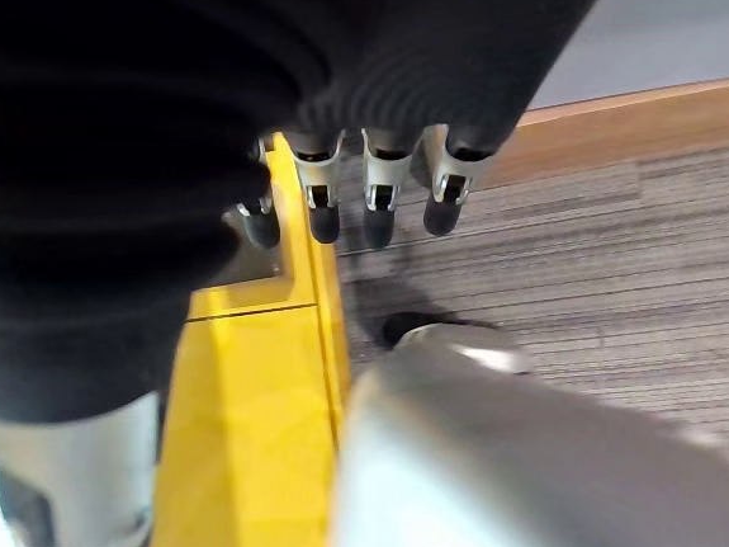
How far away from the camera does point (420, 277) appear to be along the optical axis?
0.597 meters

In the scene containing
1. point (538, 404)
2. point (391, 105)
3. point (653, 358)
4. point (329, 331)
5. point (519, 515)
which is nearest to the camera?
point (391, 105)

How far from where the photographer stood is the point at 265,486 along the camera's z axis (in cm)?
41.0

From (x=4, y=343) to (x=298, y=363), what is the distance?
0.365 metres

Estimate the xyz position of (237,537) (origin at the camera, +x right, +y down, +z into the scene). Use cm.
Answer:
(-13.5, 28.1, 41.3)

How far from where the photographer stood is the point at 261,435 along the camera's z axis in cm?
41.1

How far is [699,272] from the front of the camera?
1.831ft

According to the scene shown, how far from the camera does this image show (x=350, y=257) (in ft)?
2.016

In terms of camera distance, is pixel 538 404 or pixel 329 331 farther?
pixel 329 331

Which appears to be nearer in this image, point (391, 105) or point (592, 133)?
point (391, 105)

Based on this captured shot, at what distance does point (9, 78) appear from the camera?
0.043 metres

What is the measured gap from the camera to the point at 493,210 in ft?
1.931

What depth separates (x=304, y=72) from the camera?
6.4cm

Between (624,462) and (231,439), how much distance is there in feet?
1.232

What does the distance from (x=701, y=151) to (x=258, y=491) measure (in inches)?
26.96

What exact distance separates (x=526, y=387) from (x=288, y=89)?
148 mm

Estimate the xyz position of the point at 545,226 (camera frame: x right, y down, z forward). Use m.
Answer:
(0.246, -0.063, 0.580)

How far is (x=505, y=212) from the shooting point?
587mm

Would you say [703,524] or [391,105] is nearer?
[391,105]

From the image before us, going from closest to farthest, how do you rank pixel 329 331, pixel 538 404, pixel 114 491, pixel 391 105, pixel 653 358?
pixel 114 491 < pixel 391 105 < pixel 538 404 < pixel 329 331 < pixel 653 358

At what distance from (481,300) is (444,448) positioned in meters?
0.463

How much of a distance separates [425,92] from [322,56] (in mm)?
23

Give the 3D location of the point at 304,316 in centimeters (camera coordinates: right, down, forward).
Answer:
(-6.1, 4.4, 40.2)
